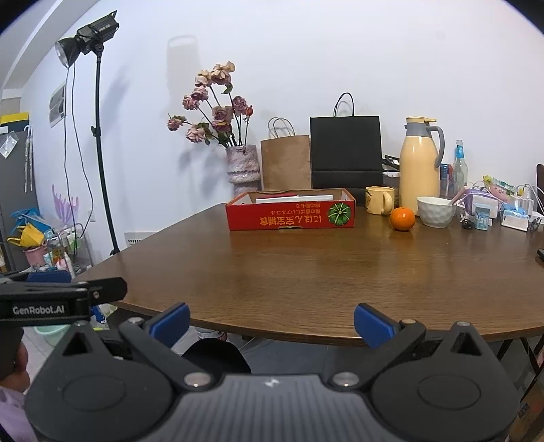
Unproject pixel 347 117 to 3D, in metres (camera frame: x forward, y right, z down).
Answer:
(0.771, 0.257, -0.442)

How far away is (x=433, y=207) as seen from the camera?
54.3 centimetres

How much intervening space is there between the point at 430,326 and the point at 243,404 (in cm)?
27.4

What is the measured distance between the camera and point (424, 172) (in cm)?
63.3

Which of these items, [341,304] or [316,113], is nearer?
[341,304]

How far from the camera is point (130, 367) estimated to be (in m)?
0.05

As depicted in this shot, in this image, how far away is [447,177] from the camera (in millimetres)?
739

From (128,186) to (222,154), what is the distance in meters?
0.67

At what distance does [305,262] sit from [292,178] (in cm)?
56.9

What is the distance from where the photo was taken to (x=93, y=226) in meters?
1.52

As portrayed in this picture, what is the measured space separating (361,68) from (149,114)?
105.1 cm

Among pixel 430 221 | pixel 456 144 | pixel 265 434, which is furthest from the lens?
pixel 456 144

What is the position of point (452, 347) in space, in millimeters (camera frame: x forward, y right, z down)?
(63, 59, 34)

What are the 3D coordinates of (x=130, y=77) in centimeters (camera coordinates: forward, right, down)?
(104.4, -82.6, -96.8)

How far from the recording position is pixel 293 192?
0.81 meters

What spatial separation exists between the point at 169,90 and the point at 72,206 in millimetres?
1303

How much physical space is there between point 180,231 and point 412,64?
1055 millimetres

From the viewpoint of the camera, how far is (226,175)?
1.10m

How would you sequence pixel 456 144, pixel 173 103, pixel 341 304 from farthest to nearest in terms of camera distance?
1. pixel 173 103
2. pixel 456 144
3. pixel 341 304

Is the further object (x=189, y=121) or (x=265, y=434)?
(x=189, y=121)

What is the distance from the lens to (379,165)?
0.79 m

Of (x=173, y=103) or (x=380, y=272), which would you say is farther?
(x=173, y=103)

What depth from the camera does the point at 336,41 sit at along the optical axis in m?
0.75
